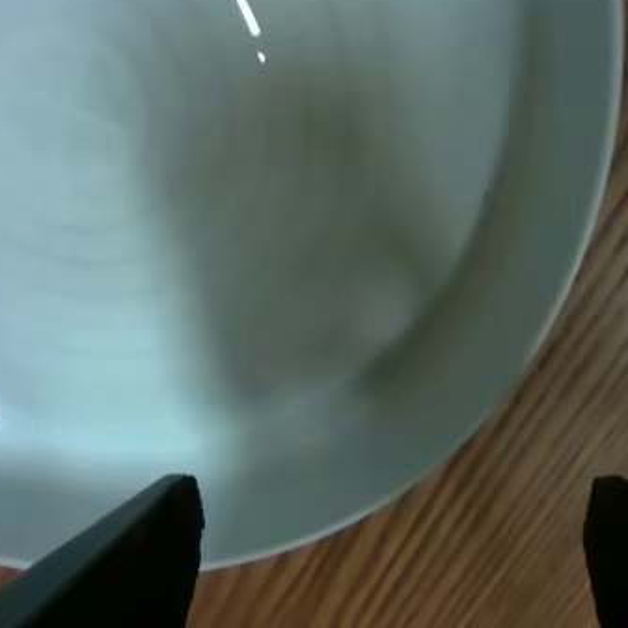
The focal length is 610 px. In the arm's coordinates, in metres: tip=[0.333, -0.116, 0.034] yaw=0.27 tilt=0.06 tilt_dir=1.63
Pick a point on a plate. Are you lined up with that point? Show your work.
Plate: at (196, 187)
Going straight down, the gripper lands at: (382, 386)
Gap right in the picture: about -0.036 m
Gap up in the picture: about 0.042 m
Picture right, in the arm's axes = (cos(yaw), sin(yaw)) = (cos(0.27), sin(0.27)) = (0.964, 0.267)
Picture up, in the arm's axes = (-sin(yaw), cos(yaw)) = (-0.267, 0.964)
Move = gap right * picture right + gap up * picture up = -0.036 * (0.964, 0.267) + 0.042 * (-0.267, 0.964) = (-0.046, 0.031) m
Target = tip + move = (0.333, -0.116) + (-0.046, 0.031) = (0.287, -0.085) m
Distance to move = sqrt((-0.046)^2 + 0.031^2) = 0.055 m
Lined up (within 0.02 m)? 0.055 >= 0.02, so no
